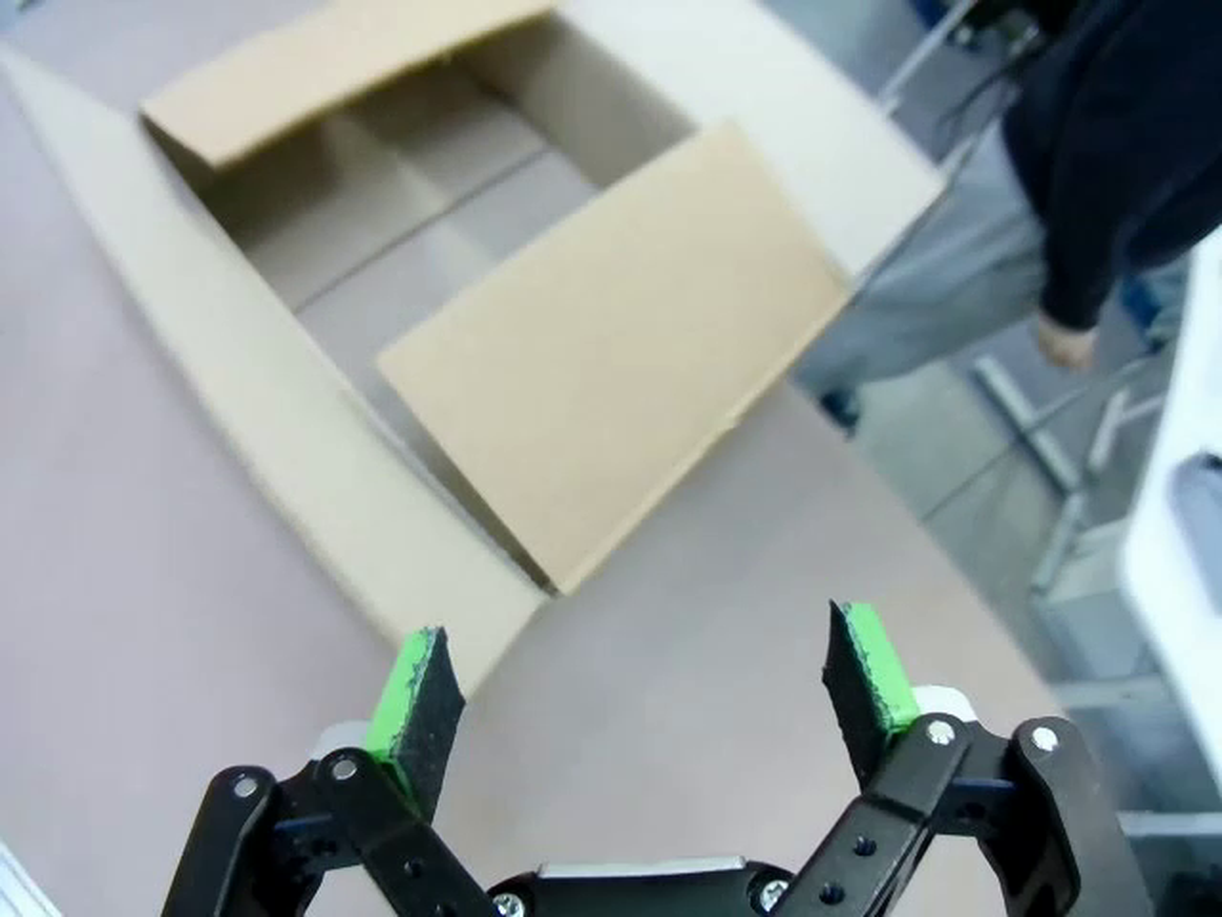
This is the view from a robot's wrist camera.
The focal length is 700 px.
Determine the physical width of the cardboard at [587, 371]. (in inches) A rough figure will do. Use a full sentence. The real width of the cardboard at [587, 371] is roughly 5 inches.
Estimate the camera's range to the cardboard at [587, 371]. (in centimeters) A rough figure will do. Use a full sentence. Seen from the camera, the cardboard at [587, 371] lies at a depth of 29 centimeters.
